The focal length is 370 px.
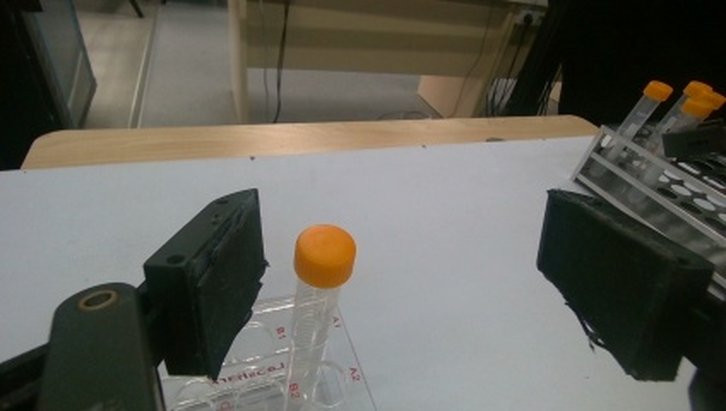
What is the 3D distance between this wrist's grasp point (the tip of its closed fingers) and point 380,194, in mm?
248

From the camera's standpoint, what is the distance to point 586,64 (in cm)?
130.2

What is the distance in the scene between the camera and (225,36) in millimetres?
2708

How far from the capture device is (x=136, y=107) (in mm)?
1737

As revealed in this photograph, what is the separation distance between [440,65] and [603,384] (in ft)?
5.34

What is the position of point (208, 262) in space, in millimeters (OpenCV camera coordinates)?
(-28, 10, 67)

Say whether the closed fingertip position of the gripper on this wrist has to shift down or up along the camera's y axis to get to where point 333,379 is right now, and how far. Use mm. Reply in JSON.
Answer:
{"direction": "down", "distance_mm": 65}

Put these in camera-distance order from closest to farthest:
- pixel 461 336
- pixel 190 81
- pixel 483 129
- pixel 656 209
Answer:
pixel 461 336 < pixel 656 209 < pixel 483 129 < pixel 190 81

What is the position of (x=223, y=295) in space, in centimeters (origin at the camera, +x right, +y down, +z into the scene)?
(-2.7, 1.7, 7.2)

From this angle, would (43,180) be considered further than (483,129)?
No

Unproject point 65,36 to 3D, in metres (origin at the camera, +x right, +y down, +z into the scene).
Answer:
(-1.067, -0.607, 1.326)

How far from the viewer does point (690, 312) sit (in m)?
0.06

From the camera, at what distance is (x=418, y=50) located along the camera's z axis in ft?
5.24

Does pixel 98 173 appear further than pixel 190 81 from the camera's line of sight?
No

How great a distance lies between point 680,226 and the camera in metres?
0.36

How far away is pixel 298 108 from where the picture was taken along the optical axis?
2.00 metres

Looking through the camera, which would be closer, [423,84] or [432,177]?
[432,177]

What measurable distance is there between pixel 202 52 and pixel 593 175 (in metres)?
2.56

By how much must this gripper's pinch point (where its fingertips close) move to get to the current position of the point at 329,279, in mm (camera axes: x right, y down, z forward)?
(-21, 23, 12)

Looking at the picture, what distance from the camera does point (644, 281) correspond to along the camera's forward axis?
68mm

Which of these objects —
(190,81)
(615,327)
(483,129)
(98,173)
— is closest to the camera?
(615,327)

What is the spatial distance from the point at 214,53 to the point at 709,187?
264.1 cm

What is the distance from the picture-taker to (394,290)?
0.27m

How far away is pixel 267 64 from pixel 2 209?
4.289 ft

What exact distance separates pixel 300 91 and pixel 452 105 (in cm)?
87.8

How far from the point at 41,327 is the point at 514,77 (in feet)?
6.46

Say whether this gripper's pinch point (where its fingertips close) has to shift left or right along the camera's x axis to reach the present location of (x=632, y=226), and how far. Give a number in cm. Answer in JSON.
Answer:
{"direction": "right", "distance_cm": 4.5}
